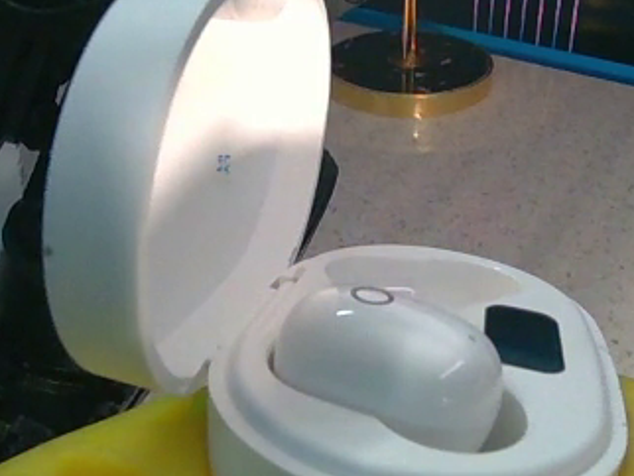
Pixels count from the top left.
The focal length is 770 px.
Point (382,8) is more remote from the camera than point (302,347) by 29.9 inches.
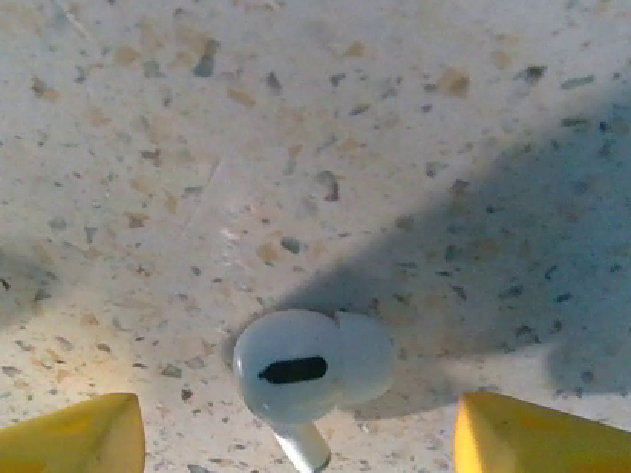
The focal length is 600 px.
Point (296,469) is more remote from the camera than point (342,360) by 1.1 inches.
